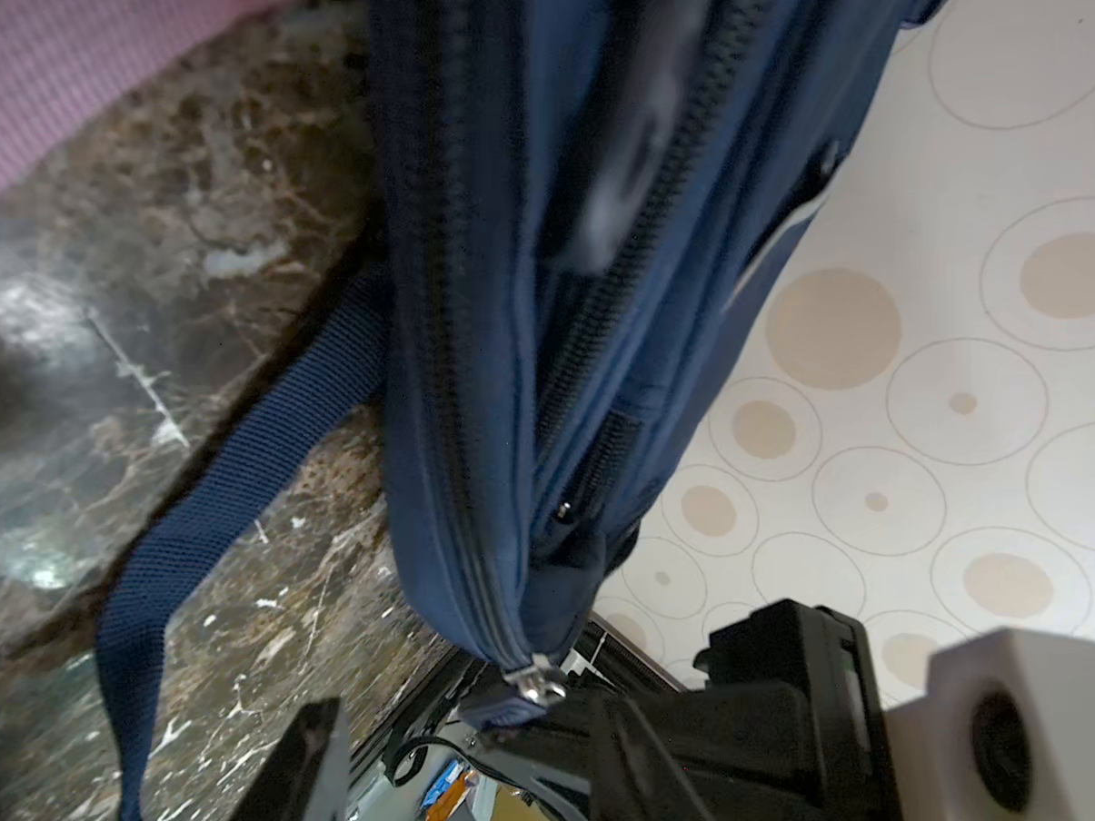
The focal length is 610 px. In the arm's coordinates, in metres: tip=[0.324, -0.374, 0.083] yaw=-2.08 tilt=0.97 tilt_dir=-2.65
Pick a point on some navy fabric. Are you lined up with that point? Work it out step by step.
Navy fabric: at (335, 375)
Where the gripper would land, going straight down: (217, 486)
Gap right in the picture ≈ 0.029 m
Gap up in the picture ≈ 0.005 m
Picture right, in the arm's axes = (cos(yaw), sin(yaw)) = (cos(-2.08), sin(-2.08)) = (-0.487, -0.873)
Picture up, in the arm's axes = (-sin(yaw), cos(yaw)) = (0.873, -0.487)
Move = gap right × picture right + gap up × picture up = 0.029 × (-0.487, -0.873) + 0.005 × (0.873, -0.487) = (-0.010, -0.028) m
New position = tip + move = (0.324, -0.374) + (-0.010, -0.028) = (0.314, -0.402) m
Length of the move = √((-0.010)² + (-0.028)²) = 0.030 m
Lined up (within 0.02 m)? 0.030 ≥ 0.02, so no
